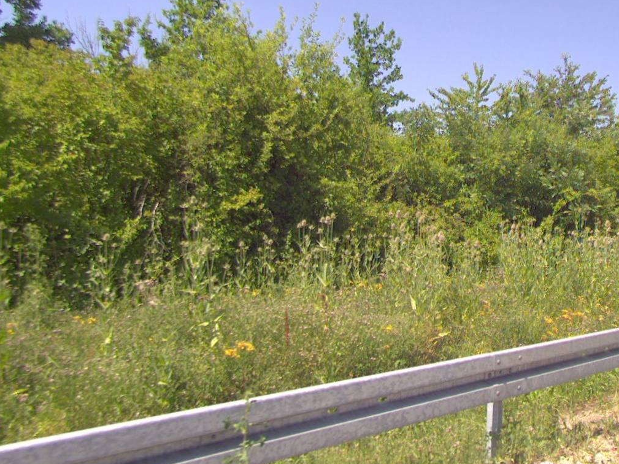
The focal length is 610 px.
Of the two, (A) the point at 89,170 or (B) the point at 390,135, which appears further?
(B) the point at 390,135

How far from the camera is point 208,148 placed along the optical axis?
11.8 meters

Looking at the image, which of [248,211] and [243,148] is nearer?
[248,211]

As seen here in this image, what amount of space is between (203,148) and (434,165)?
25.5 feet

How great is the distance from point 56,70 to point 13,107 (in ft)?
6.56

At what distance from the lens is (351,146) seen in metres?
14.5

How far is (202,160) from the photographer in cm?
1231

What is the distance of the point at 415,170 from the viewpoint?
16227 millimetres

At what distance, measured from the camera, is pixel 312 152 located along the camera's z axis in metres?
15.6

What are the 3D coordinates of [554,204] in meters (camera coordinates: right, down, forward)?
(7.01, -0.76, 16.64)

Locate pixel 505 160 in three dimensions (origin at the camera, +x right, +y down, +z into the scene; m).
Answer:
(5.86, -2.05, 17.60)

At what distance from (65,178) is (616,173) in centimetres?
1702

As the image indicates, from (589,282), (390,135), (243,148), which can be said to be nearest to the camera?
(589,282)

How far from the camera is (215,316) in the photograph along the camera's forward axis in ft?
19.3

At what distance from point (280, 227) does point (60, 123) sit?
439 cm

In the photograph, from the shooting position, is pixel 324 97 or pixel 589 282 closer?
pixel 589 282

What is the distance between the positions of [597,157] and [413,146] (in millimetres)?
7333

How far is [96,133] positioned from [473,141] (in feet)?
33.4

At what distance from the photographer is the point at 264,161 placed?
12.4m

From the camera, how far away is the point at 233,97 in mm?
11715

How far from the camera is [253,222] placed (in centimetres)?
1214

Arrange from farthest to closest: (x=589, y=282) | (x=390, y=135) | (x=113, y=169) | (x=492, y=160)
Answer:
1. (x=390, y=135)
2. (x=492, y=160)
3. (x=113, y=169)
4. (x=589, y=282)

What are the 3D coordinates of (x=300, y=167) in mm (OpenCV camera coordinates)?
(-151, -1281, 12624)
